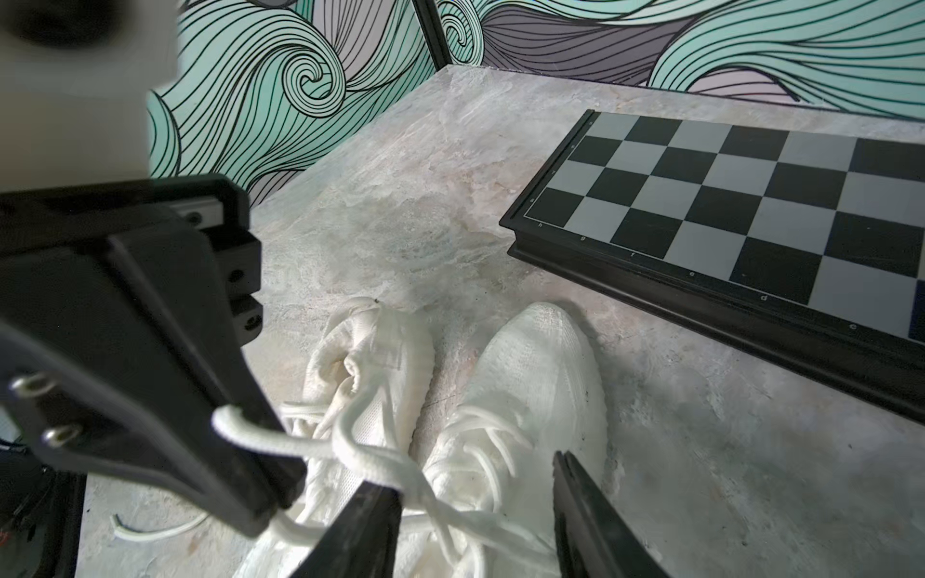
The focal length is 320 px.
To push the chessboard located at (775, 223) aside, should the gripper travel along the right or left part of the frame?
Options: left | right
Answer:
right
Would someone who claims the chessboard located at (775, 223) lies right of the image centre be mistaken?
Options: yes | no
Answer:
no
